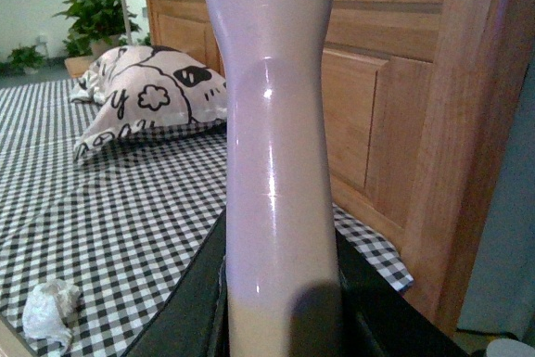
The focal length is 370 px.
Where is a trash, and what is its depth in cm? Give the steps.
Pixel: (51, 309)
Edges: (25, 307), (77, 319)
Size in pixels = √((77 - 25)² + (319 - 307)²) = 53 px
Real size ≈ 5.8 cm
Depth = focal length × real size / size in pixels = 370 × 5.8 / 53 = 40.5 cm
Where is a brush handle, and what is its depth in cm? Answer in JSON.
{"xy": [270, 97], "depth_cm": 8.4}
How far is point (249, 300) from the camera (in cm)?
7.0
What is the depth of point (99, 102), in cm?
110.0
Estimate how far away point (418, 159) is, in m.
0.44
